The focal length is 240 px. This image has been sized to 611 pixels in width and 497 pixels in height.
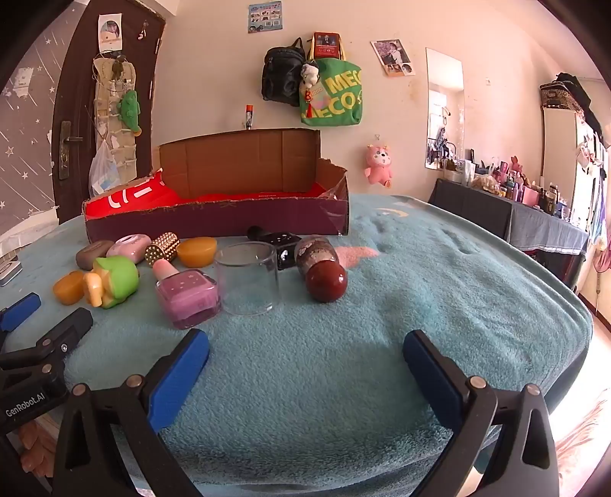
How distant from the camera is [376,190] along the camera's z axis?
1.312m

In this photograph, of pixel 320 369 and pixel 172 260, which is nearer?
pixel 320 369

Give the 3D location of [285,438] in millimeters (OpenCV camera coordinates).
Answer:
(-8, 62, 67)

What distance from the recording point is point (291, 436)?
0.068m

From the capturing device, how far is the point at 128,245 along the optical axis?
17.4cm

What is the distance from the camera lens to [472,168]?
1.093 m

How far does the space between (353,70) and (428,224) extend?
3.583 feet

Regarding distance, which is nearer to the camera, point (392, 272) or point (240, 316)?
point (240, 316)

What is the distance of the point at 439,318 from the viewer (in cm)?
12.5

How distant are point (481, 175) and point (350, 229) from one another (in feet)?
4.449

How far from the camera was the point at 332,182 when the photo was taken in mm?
301

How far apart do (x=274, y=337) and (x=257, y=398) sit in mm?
38

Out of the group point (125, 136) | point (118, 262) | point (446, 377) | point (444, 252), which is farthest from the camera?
point (125, 136)

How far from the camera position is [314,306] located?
0.462ft

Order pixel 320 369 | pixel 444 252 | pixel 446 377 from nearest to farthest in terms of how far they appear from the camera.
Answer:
pixel 446 377
pixel 320 369
pixel 444 252

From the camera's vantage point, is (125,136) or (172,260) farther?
(125,136)

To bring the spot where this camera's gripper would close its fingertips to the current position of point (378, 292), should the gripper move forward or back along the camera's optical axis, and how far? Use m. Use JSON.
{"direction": "forward", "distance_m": 0.023}

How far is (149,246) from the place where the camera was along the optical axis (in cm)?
17.3

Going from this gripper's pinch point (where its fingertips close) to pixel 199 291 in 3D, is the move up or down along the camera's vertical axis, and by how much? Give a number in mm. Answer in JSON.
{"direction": "up", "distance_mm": 21}

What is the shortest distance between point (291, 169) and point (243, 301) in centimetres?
38.9

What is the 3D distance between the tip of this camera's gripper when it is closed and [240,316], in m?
0.040

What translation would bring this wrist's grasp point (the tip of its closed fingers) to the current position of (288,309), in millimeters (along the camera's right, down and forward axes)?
(-11, -10, 9)

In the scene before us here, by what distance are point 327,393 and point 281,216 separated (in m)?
0.188

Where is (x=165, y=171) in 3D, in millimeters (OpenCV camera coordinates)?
(-315, -211, 425)

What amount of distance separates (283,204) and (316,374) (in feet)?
0.575

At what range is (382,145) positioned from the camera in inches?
46.63

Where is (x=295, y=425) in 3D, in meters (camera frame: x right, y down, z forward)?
(-0.004, 0.059, 0.072)
